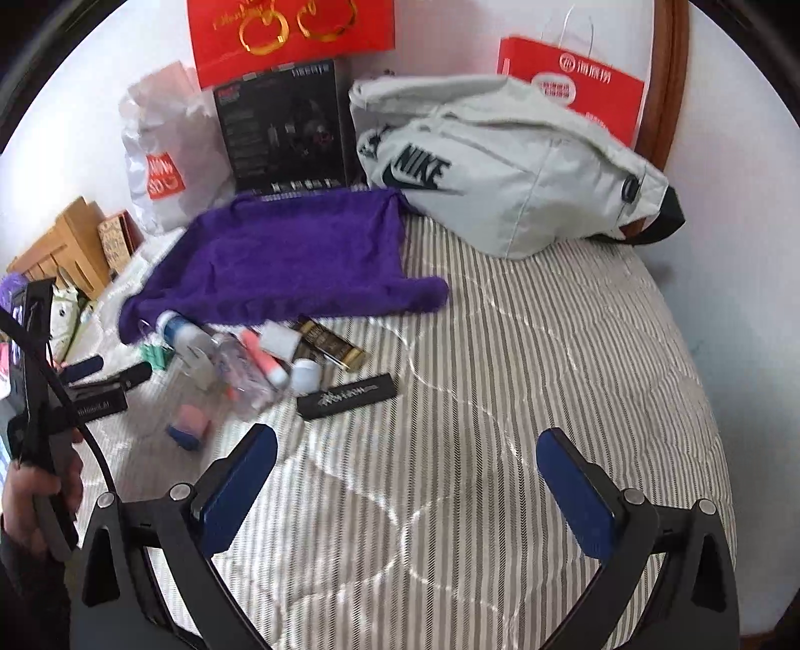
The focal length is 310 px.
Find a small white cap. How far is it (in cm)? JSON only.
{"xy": [305, 375], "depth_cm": 23.7}
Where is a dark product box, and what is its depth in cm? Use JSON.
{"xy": [284, 125], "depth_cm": 36.9}
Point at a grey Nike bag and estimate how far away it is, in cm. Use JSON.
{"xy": [500, 169], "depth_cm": 27.0}
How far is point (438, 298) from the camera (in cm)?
27.9
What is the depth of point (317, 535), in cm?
17.6
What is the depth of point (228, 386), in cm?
21.6
